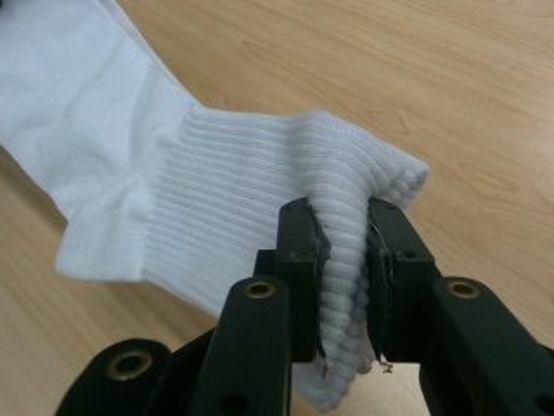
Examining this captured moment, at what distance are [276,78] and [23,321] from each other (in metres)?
0.220

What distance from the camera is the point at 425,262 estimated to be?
7.2 centimetres

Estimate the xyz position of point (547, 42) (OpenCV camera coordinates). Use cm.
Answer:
(20.5, -12.5, 26.9)

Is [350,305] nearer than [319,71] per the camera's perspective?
Yes

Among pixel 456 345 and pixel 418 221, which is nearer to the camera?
pixel 456 345

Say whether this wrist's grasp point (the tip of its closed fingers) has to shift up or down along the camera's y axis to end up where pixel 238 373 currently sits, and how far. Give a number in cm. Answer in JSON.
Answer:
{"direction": "down", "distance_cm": 1.6}

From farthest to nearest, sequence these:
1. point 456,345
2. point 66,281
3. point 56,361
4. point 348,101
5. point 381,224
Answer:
1. point 348,101
2. point 66,281
3. point 56,361
4. point 381,224
5. point 456,345

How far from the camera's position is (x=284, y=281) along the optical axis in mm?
75

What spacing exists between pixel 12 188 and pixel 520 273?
1.030ft

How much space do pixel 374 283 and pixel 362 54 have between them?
24.6 centimetres

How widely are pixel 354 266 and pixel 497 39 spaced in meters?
0.280

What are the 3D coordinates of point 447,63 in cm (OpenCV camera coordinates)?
(12.7, -10.7, 27.0)

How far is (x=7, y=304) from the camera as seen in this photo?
219 mm

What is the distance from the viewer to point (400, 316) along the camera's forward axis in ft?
0.244

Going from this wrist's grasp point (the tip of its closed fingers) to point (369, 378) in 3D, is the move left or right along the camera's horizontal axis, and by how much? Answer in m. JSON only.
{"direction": "right", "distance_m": 0.027}

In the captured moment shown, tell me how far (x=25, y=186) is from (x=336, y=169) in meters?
0.238

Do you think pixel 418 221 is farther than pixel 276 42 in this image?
No

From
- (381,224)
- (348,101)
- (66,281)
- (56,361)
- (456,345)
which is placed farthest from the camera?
(348,101)

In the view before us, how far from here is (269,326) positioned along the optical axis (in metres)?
0.061

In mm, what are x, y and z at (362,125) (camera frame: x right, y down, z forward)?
(58, -56, 250)

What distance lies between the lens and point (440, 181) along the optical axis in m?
0.222

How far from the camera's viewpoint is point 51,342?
0.205m

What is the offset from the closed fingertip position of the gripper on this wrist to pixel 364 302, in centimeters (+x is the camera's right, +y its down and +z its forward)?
(0.4, 1.7, -2.1)

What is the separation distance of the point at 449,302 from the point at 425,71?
0.248 metres

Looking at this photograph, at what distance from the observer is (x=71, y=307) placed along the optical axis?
0.213 metres

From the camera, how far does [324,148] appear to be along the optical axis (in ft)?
0.368

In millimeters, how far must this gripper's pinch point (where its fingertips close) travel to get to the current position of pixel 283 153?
30
